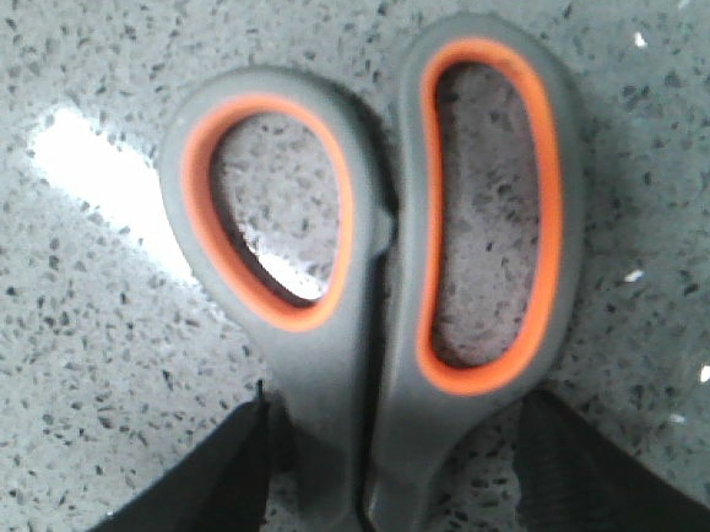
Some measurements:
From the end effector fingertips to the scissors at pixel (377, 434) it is 5 millimetres.
